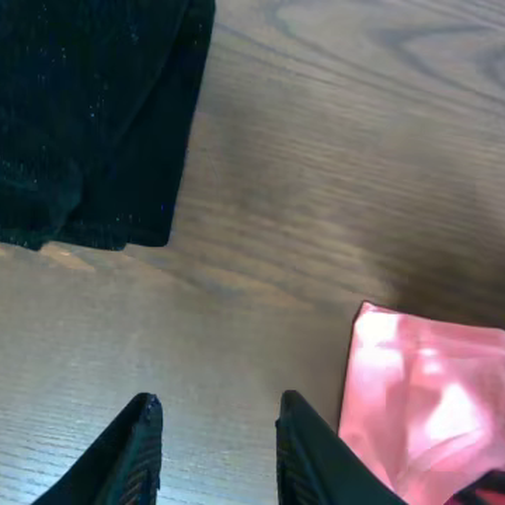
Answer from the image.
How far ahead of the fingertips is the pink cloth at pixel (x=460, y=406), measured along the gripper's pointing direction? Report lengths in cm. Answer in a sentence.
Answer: Depth-wise, along the approach, the pink cloth lies in front of the fingers by 13 cm.
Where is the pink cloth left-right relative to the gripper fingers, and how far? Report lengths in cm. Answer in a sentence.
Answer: The left/right gap between the gripper fingers and the pink cloth measures 15 cm right.
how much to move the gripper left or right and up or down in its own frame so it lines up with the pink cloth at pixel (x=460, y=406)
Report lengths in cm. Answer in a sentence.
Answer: It's 15 cm right and 13 cm down in the gripper's frame.
